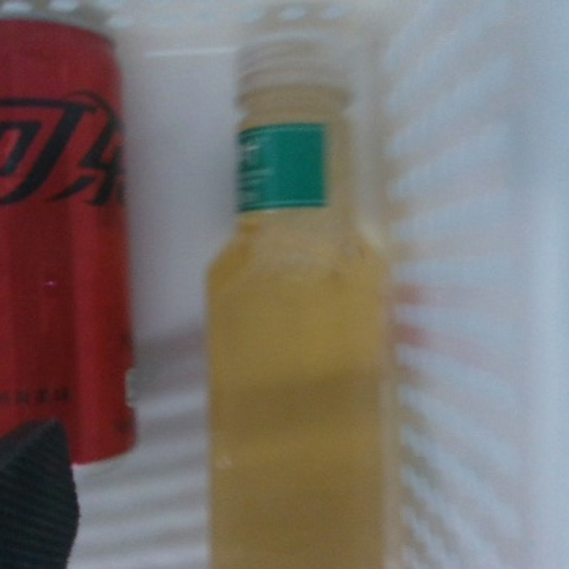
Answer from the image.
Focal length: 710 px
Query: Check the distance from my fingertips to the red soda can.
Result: 5.7 inches
